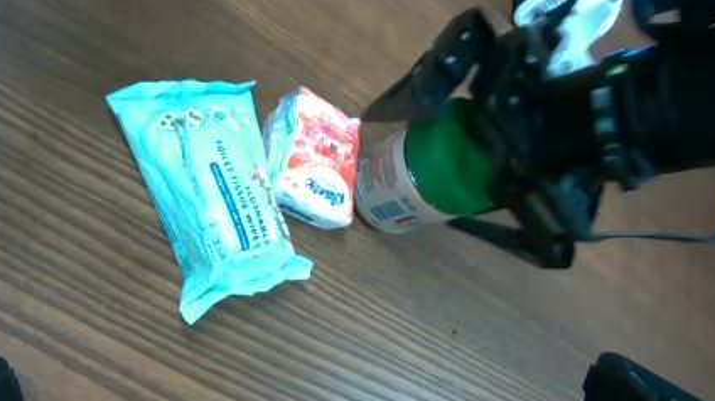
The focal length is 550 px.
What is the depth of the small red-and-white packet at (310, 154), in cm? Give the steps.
True size ≈ 7.7 cm
Endpoints: (305, 221), (316, 94)
Size in the image = √((316 − 305)² + (221 − 94)²) = 127 px
Depth = focal length × true size / size in the image = 550 × 7.7 / 127 = 33.3 cm
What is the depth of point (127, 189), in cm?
28.7
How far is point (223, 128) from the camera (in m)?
0.292
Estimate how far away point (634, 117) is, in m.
0.225
